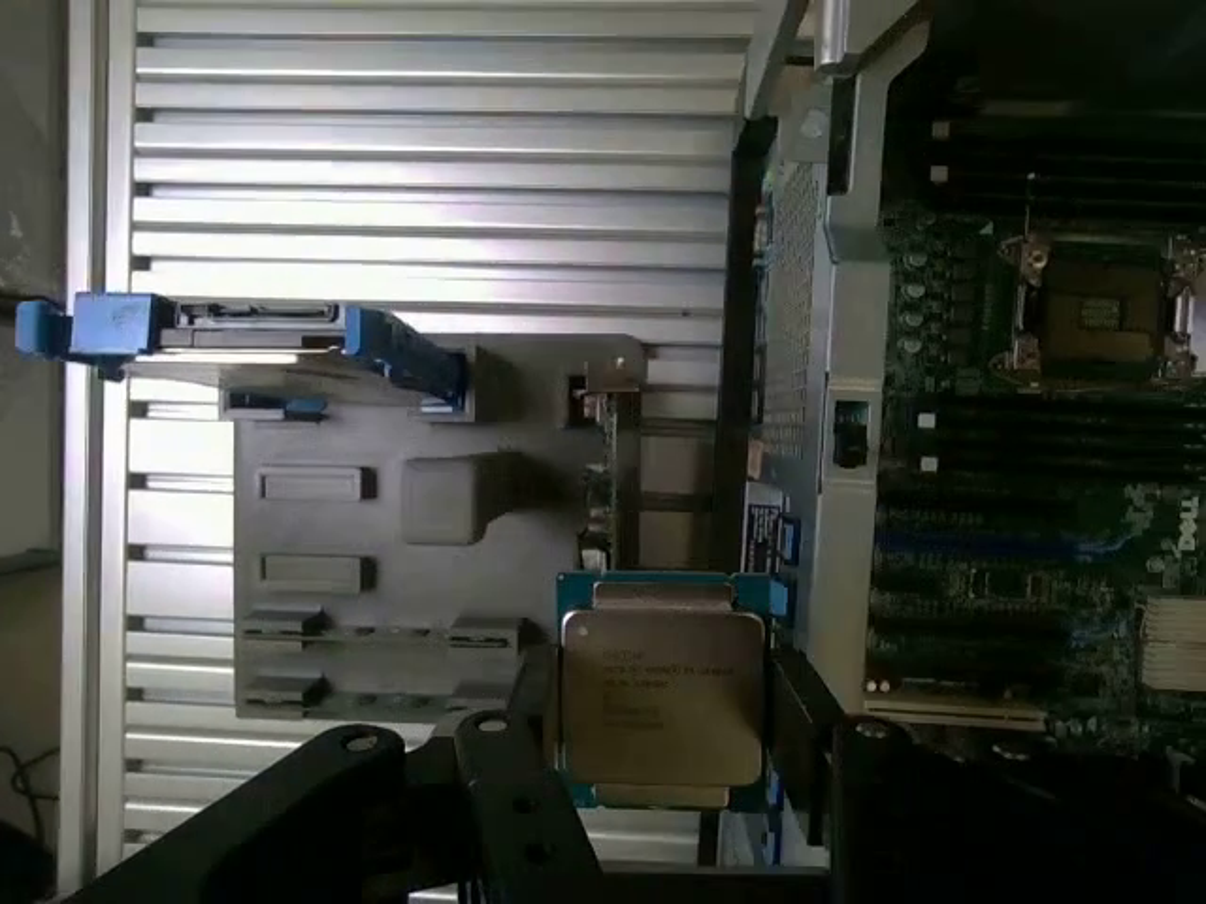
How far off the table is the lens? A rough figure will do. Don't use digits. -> three hundred eighty-six millimetres
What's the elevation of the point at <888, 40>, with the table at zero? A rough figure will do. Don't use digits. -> one hundred fifty-eight millimetres
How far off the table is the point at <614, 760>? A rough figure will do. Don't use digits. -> two hundred forty-two millimetres
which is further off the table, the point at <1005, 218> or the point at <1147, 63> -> the point at <1147, 63>
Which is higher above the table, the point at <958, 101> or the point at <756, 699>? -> the point at <756, 699>
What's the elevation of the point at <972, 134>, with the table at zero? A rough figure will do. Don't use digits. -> nineteen millimetres
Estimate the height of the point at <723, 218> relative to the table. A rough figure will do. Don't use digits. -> zero millimetres
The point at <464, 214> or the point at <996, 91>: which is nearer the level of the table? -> the point at <464, 214>
